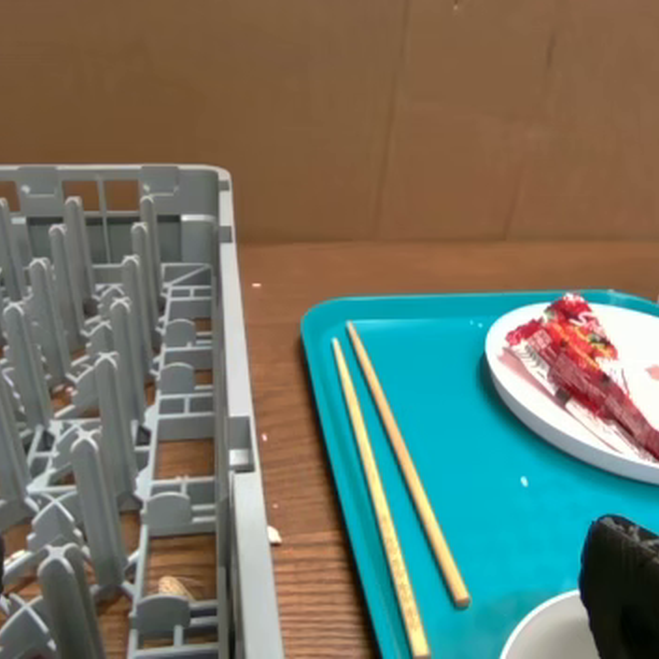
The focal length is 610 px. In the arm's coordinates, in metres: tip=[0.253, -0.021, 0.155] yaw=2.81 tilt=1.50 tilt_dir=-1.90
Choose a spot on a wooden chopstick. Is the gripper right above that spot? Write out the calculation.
Wooden chopstick: at (407, 602)
Spot straight below the gripper: below the image
Offset right in the image ≈ 0.057 m
Offset up in the image ≈ 0.103 m
Image right, in the arm's axes = (cos(yaw), sin(yaw)) = (cos(2.81), sin(2.81)) = (-0.946, 0.326)
Image up, in the arm's axes = (-sin(yaw), cos(yaw)) = (-0.326, -0.946)
Move = offset right × image right + offset up × image up = 0.057 × (-0.946, 0.326) + 0.103 × (-0.326, -0.946) = (-0.087, -0.079) m
Target = tip + move = (0.253, -0.021) + (-0.087, -0.079) = (0.166, -0.100) m
Distance to move = √((-0.087)² + (-0.079)²) = 0.118 m
Lined up (within 0.02 m)? 0.118 ≥ 0.02, so no
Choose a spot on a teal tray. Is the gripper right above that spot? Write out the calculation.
Teal tray: at (519, 499)
Spot straight below the gripper: below the image
Offset right in the image ≈ 0.127 m
Offset up in the image ≈ 0.169 m
Image right, in the arm's axes = (cos(yaw), sin(yaw)) = (cos(2.81), sin(2.81)) = (-0.946, 0.326)
Image up, in the arm's axes = (-sin(yaw), cos(yaw)) = (-0.326, -0.946)
Move = offset right × image right + offset up × image up = 0.127 × (-0.946, 0.326) + 0.169 × (-0.326, -0.946) = (-0.175, -0.118) m
Target = tip + move = (0.253, -0.021) + (-0.175, -0.118) = (0.078, -0.139) m
Distance to move = √((-0.175)² + (-0.118)²) = 0.211 m
Lined up (within 0.02 m)? 0.211 ≥ 0.02, so no
